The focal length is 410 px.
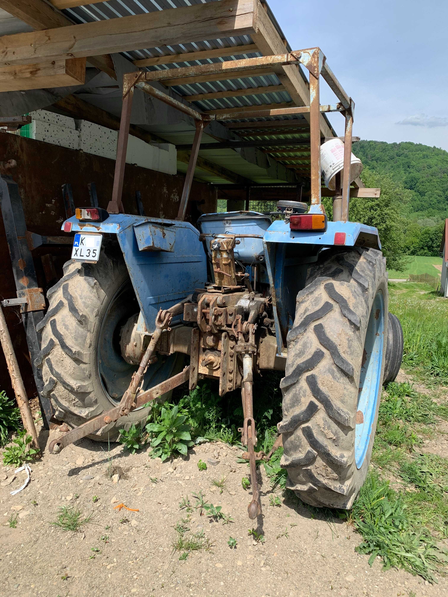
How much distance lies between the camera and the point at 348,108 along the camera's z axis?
3400mm

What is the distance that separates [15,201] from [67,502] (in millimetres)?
2449

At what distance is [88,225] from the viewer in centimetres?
280

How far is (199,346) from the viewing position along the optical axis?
9.61 feet

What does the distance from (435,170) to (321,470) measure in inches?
3586

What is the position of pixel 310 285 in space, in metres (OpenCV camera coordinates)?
(0.51, -0.08, 2.40)

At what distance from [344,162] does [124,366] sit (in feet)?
8.09

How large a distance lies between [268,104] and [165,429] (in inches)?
141

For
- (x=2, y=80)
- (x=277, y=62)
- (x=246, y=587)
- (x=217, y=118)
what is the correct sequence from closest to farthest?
(x=246, y=587) < (x=277, y=62) < (x=2, y=80) < (x=217, y=118)

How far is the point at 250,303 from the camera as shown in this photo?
2.92 metres

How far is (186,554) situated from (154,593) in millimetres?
246

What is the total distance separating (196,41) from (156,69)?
1.23m

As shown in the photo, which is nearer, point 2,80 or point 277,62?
point 277,62

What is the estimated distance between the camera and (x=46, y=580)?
2.04 metres

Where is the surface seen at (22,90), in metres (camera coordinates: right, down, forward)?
(-1.82, -1.88, 3.69)

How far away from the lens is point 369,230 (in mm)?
2729

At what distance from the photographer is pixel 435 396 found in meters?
4.39

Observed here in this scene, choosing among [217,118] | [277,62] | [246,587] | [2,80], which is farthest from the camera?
[217,118]

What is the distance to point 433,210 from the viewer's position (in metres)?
75.2

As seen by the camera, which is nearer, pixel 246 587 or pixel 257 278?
pixel 246 587

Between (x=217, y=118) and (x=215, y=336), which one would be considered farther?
(x=217, y=118)

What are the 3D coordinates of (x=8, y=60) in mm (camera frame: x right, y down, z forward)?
(-1586, -1756, 3006)

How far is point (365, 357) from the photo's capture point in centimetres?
344
